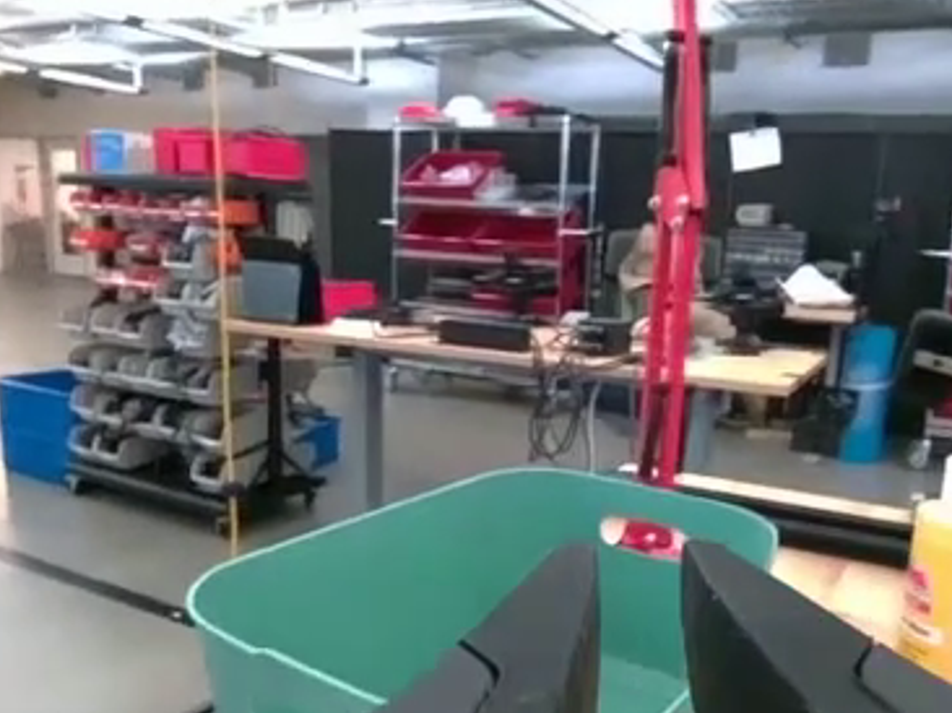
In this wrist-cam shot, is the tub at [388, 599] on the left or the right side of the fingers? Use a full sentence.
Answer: For alignment with the tub at [388, 599], the direction of travel is left.
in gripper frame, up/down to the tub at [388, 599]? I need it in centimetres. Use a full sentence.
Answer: In the wrist camera image, the vertical offset of the tub at [388, 599] from the gripper's pointing line is 18.7 cm down.
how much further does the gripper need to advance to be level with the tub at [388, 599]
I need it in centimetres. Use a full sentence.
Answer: Only counting the approach direction, the tub at [388, 599] is forward of the fingertip plane by 30.9 cm.
